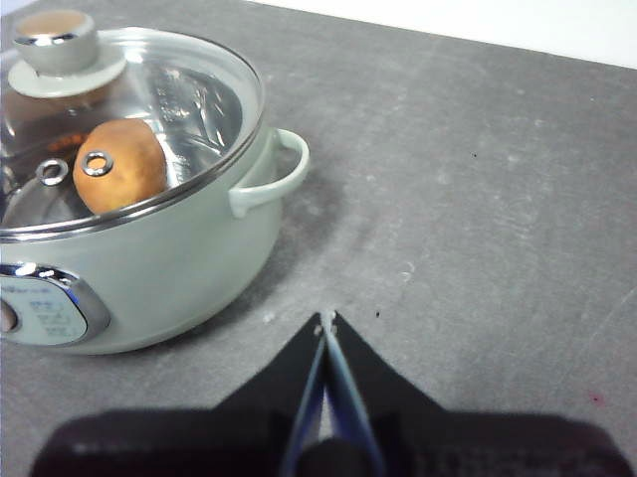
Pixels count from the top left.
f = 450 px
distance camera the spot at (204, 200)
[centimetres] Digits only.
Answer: 26.2
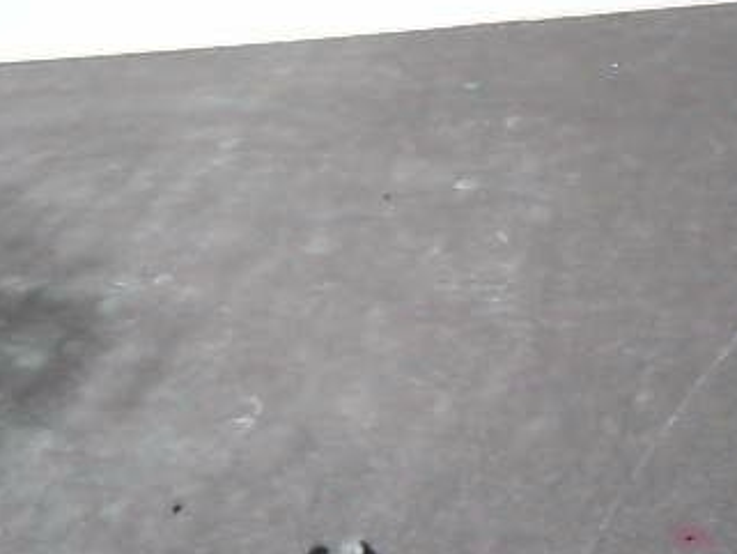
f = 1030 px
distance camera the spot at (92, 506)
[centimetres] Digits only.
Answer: 33.9
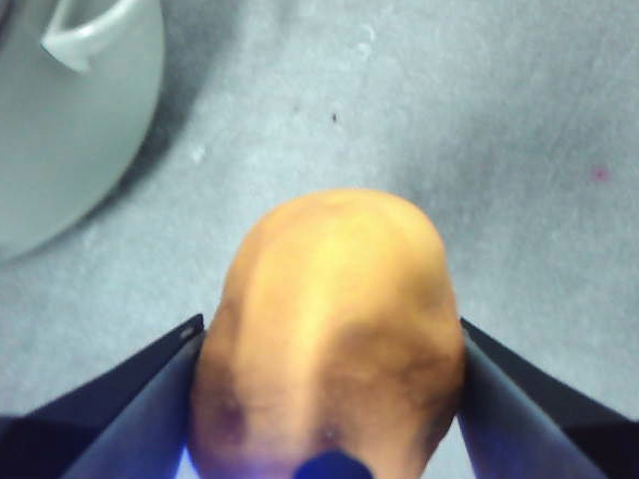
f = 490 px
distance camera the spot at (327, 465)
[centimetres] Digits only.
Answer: 7.6
